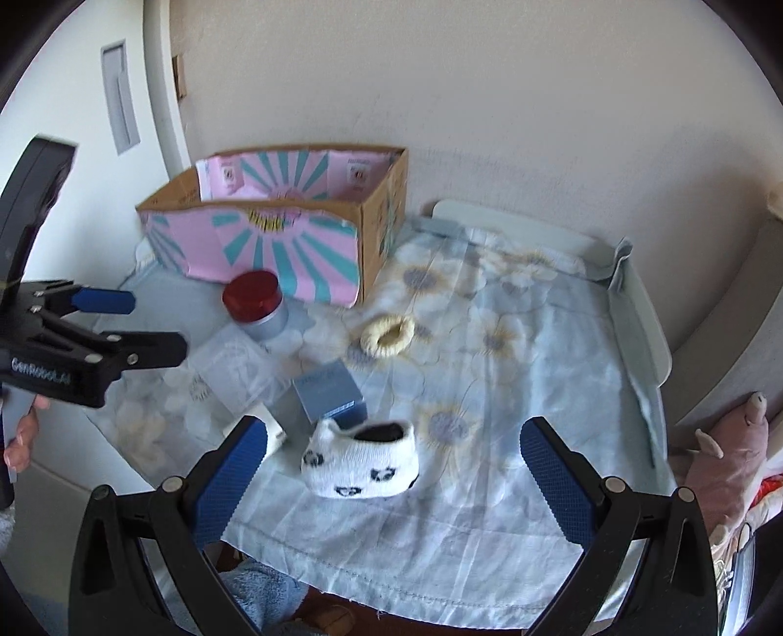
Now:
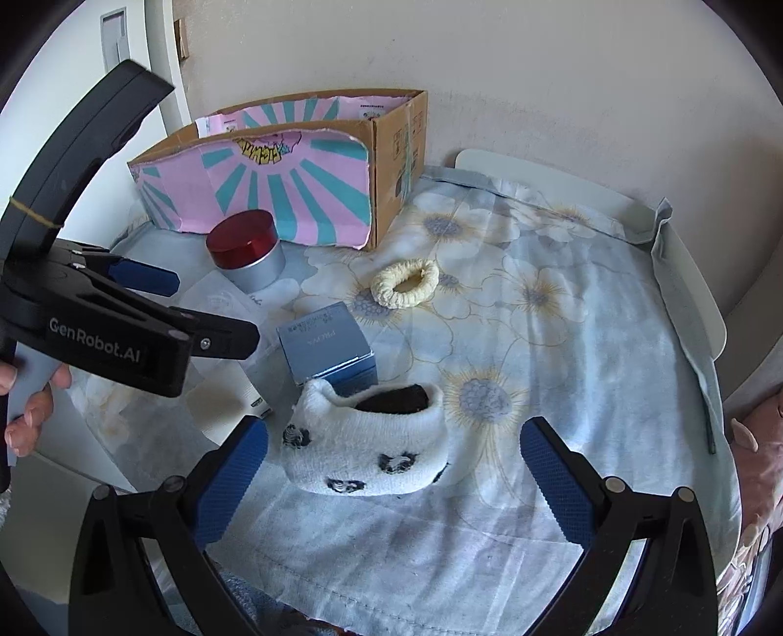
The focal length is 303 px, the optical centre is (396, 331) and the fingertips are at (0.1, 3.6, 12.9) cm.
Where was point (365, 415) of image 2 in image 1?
[361, 443]
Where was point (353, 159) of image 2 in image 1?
[344, 235]
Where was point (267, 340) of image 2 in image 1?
[280, 384]
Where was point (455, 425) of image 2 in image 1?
[425, 447]
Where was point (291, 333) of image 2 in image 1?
[304, 385]
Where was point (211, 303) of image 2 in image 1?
[228, 350]
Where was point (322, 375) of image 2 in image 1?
[329, 415]
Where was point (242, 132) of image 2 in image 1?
[248, 202]
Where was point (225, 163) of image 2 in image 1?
[233, 226]
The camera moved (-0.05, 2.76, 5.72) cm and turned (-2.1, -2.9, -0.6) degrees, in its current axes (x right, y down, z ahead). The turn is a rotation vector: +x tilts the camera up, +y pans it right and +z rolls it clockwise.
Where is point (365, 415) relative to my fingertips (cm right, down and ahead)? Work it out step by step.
Same point in image 1: (361, 443)
Lens distortion: too large to triangulate
Depth by eye ≈ 12.3 cm
Right of the camera = (x - centre x) * depth / focal length = (365 - 396) * 12.3 / 303 = -1.3 cm
Down from the camera = (y - centre y) * depth / focal length = (415 - 331) * 12.3 / 303 = 3.4 cm
From the fingertips = (right, down, depth) - fingertips = (-1.3, 3.4, 12.3) - (0.1, 3.6, 12.9) = (-1.4, -0.2, -0.6) cm
Would closing now pinch that exact spot? yes
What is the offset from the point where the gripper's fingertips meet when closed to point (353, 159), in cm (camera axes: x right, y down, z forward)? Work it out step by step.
Same point in image 1: (344, 235)
Lens distortion: too large to triangulate
Depth by eye ≈ 17.5 cm
Right of the camera ≈ -2.8 cm
Down from the camera ≈ -11.3 cm
From the fingertips = (right, down, depth) - fingertips = (-2.8, -11.3, 17.5) - (0.1, 3.6, 12.9) = (-2.9, -14.9, 4.6) cm
Would closing now pinch that exact spot? no
